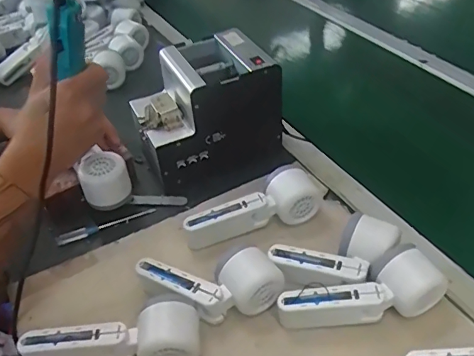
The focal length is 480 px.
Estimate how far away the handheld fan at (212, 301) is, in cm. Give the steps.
Edge pixels: (145, 289), (284, 275)
Actual size across the view ≈ 14.5 cm
Size in the image = √((284 - 145)² + (289 - 275)²) = 140 px
Distance = focal length · actual size / size in the image = 480 · 14.5 / 140 = 49.7 cm
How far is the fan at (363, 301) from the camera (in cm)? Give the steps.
Edge pixels: (285, 327), (436, 267)
Actual size across the view ≈ 16.2 cm
Size in the image = √((436 - 285)² + (327 - 267)²) = 162 px
Distance = focal length · actual size / size in the image = 480 · 16.2 / 162 = 48.0 cm
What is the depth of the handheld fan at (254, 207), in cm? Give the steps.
Edge pixels: (189, 247), (315, 185)
Actual size across the view ≈ 17.0 cm
Size in the image = √((315 - 189)² + (247 - 185)²) = 140 px
Distance = focal length · actual size / size in the image = 480 · 17.0 / 140 = 58.3 cm
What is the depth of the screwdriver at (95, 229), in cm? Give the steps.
Edge pixels: (56, 242), (155, 208)
Actual size across the view ≈ 13.4 cm
Size in the image = √((155 - 56)² + (242 - 208)²) = 105 px
Distance = focal length · actual size / size in the image = 480 · 13.4 / 105 = 61.3 cm
